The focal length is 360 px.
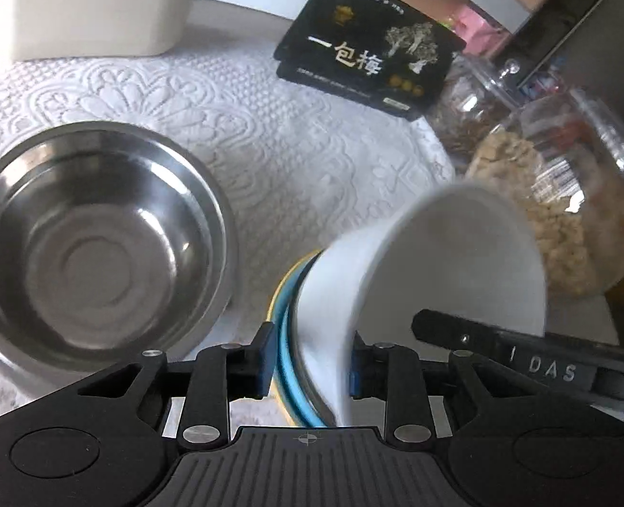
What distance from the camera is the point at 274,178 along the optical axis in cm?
33.7

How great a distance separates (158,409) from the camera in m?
0.08

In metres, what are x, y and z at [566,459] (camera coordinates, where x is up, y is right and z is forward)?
(-0.038, 0.047, 0.045)

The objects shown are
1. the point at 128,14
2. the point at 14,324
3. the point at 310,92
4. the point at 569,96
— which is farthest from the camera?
the point at 310,92

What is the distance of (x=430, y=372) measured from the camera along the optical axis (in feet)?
0.30

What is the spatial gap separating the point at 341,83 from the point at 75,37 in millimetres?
341

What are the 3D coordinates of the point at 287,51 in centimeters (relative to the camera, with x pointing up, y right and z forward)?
(25.5, -3.0, 40.1)

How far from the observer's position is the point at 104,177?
21.8 cm

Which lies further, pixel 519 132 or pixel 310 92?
pixel 310 92

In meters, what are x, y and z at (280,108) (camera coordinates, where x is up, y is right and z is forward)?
(0.169, -0.037, 0.395)

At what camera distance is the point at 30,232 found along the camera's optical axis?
0.19 metres

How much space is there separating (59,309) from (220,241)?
118 mm

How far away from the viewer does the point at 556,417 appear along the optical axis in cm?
5.7

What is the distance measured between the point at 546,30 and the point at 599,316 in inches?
85.81

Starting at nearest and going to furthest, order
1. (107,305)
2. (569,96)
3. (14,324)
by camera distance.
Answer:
(14,324), (107,305), (569,96)

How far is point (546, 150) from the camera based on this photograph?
0.35 meters

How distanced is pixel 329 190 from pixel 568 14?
101.10 inches

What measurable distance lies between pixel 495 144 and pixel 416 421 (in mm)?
430

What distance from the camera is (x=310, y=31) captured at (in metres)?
0.38

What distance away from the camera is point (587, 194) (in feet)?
1.05

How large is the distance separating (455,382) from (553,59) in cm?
291.6

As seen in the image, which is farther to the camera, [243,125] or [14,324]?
[243,125]

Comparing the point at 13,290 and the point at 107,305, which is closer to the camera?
the point at 13,290
